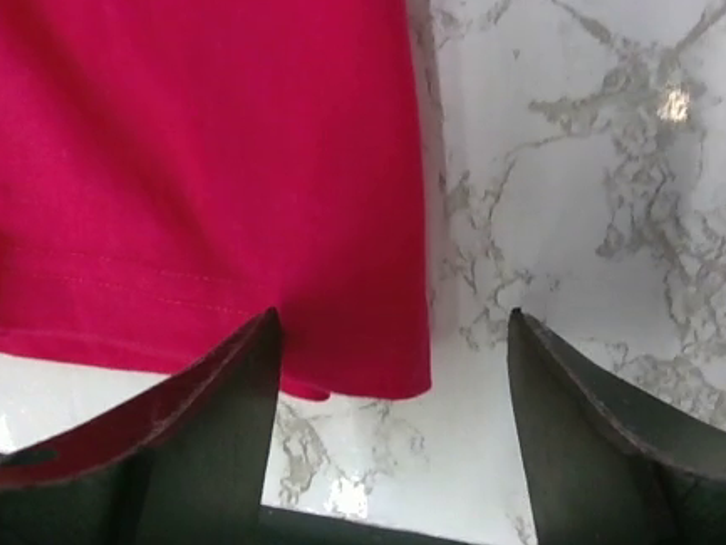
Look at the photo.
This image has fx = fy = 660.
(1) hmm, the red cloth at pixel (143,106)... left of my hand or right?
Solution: left
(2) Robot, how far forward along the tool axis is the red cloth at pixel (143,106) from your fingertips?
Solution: 4.2 cm
